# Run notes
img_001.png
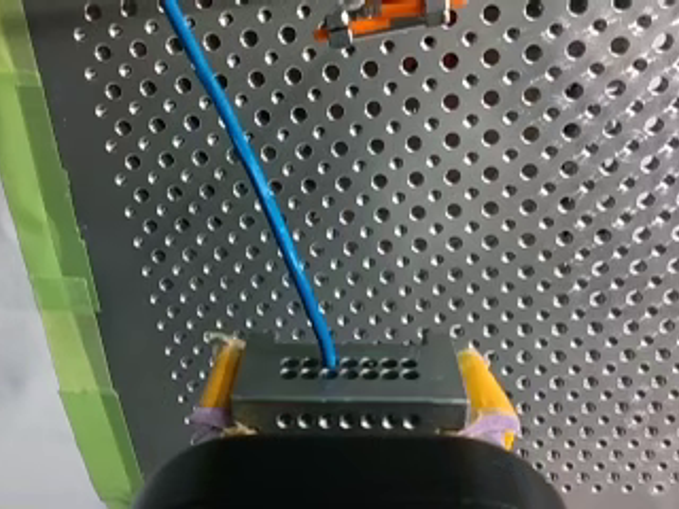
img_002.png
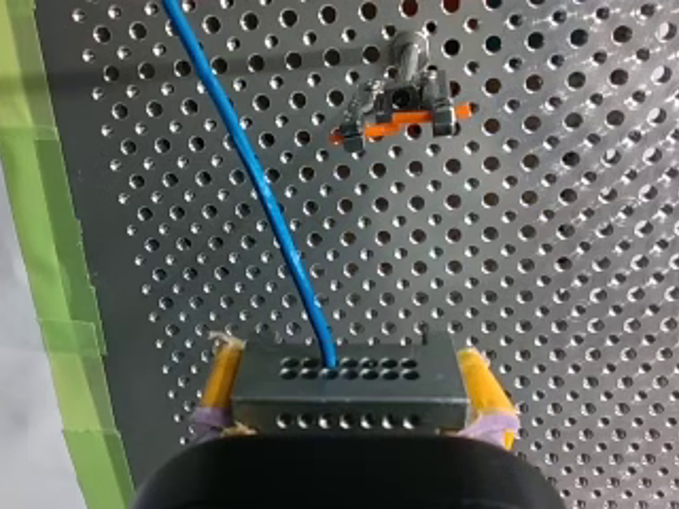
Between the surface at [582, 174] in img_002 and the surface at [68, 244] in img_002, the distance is 30.2 cm.
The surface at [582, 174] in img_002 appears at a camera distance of 33.8 cm.
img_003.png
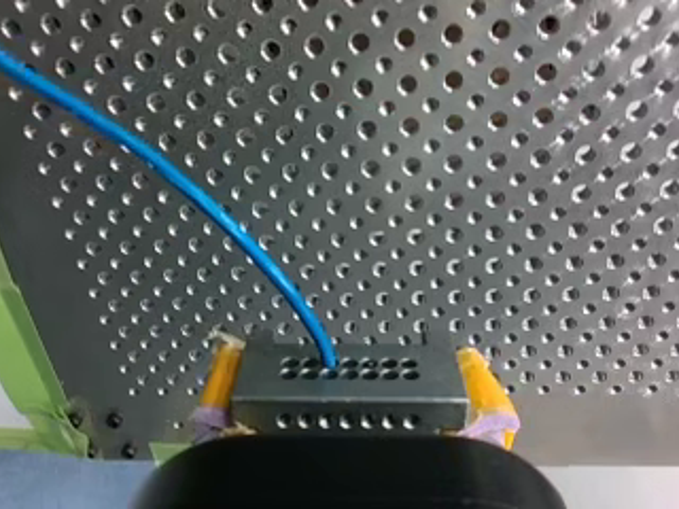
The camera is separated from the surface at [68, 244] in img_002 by 39.6 cm.
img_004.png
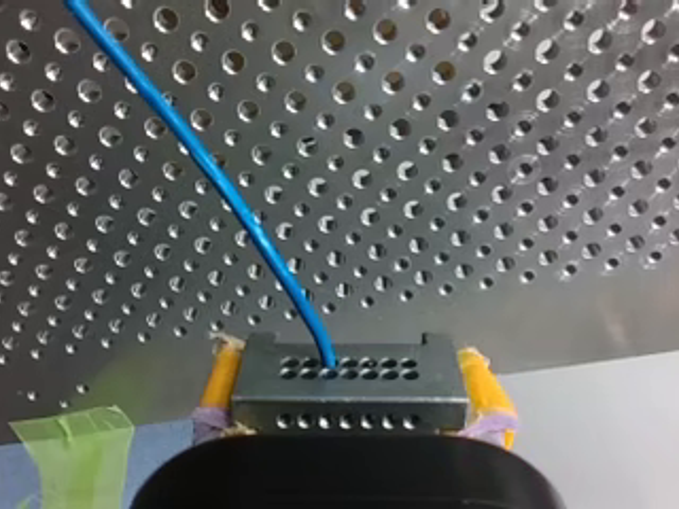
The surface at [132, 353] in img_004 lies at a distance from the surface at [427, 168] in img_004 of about 18.7 cm.
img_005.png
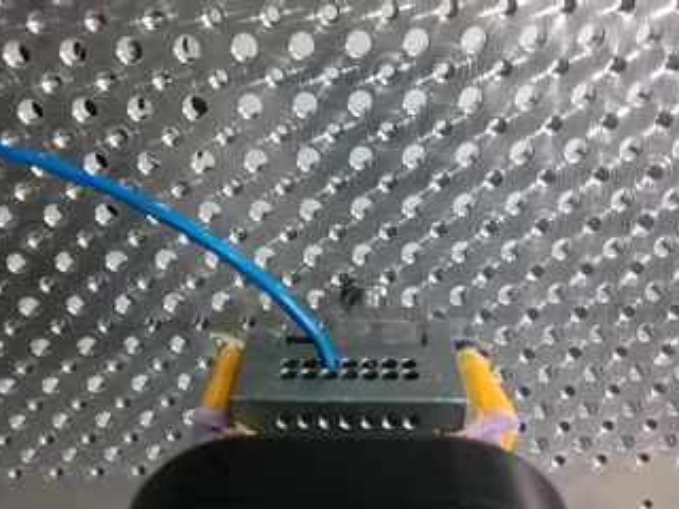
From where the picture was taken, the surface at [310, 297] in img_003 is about 36.3 cm away.
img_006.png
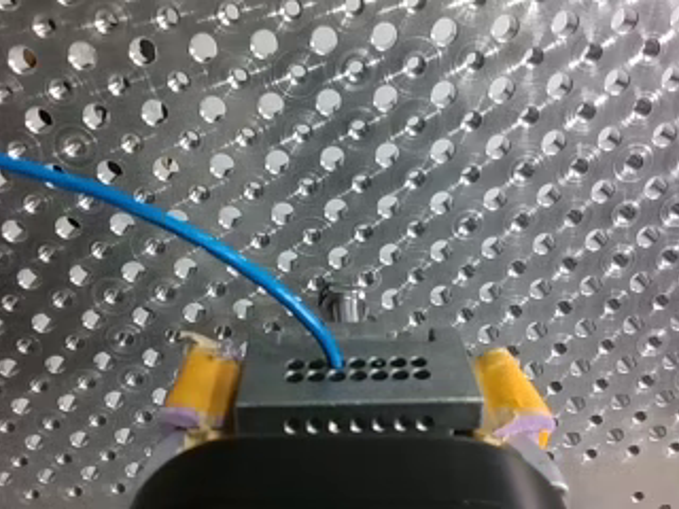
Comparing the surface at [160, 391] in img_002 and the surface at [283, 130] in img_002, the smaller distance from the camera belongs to the surface at [283, 130] in img_002.
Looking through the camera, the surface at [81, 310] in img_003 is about 38.7 cm away.
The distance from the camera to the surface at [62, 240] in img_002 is 39.5 cm.
